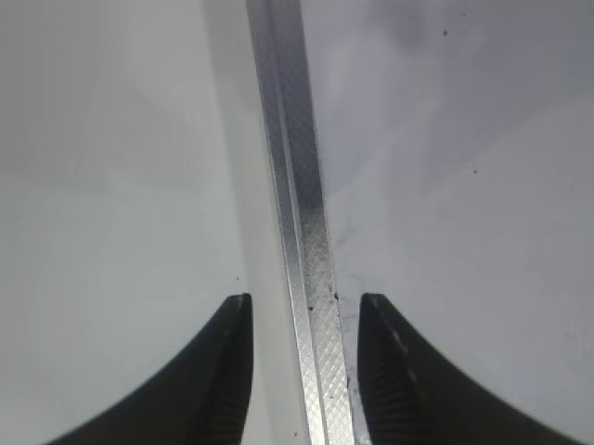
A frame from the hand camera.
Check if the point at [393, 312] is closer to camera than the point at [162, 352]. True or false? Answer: True
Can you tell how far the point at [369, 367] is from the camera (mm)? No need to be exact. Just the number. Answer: 103
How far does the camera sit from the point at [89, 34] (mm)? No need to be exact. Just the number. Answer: 156
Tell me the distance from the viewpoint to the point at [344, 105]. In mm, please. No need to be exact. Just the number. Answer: 158
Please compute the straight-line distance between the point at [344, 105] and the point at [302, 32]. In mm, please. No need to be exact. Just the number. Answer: 28
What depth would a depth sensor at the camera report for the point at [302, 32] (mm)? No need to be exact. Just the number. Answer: 155
